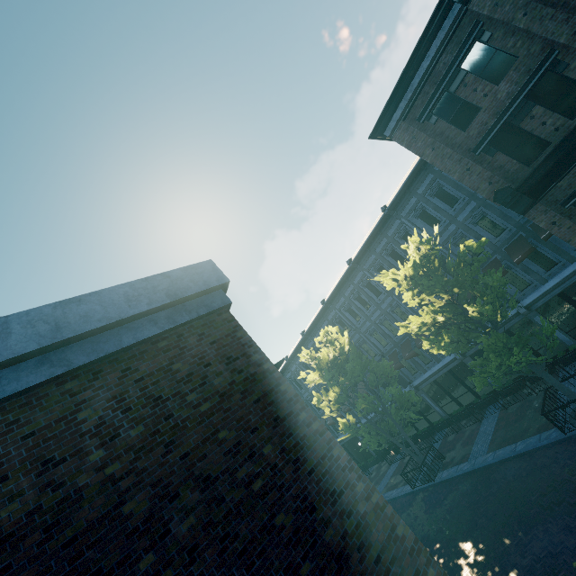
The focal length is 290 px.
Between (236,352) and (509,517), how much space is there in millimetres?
13263

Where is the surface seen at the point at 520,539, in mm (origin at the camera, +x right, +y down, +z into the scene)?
(7788, 8420, 9641)

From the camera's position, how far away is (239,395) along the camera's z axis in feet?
13.7

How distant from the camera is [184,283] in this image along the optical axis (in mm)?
4922

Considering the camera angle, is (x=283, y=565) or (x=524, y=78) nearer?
(x=283, y=565)

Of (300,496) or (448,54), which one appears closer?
(300,496)

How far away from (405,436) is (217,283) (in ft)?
61.1

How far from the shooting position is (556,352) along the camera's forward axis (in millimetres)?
16359

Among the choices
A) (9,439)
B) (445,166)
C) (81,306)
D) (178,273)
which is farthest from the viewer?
(445,166)

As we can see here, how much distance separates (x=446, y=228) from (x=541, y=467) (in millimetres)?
12765

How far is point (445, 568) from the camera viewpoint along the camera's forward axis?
11141mm

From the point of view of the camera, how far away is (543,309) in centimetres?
1616

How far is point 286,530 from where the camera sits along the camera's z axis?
10.8 feet

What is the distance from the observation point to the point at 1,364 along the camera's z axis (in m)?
3.26

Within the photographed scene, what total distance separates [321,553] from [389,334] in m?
21.7

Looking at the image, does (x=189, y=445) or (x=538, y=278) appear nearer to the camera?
(x=189, y=445)

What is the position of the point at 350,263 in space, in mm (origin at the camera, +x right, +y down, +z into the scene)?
(4989, -1974, 22969)

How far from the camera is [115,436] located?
3.33 metres

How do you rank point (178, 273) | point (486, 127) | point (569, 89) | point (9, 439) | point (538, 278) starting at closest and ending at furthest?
point (9, 439)
point (178, 273)
point (569, 89)
point (486, 127)
point (538, 278)

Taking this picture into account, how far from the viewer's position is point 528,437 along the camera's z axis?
13344mm

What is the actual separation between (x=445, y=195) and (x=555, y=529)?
15.9 meters

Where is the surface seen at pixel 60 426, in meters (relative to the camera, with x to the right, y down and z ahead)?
(-2.54, 1.55, 3.22)

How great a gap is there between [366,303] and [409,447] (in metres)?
12.9
